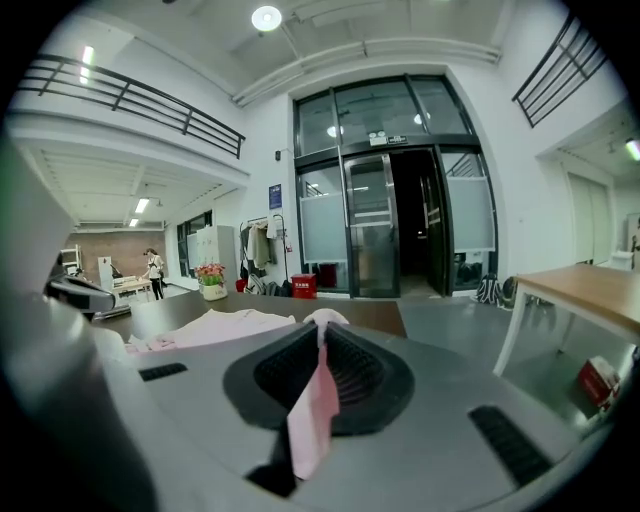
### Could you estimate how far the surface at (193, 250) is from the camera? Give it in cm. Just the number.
453.5

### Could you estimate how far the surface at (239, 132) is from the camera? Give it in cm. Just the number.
278.3

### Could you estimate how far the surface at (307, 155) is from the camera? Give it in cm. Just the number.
262.2

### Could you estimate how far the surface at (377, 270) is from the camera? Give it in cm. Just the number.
240.4

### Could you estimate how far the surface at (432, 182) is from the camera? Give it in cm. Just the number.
208.1

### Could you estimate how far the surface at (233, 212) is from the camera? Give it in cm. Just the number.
309.1

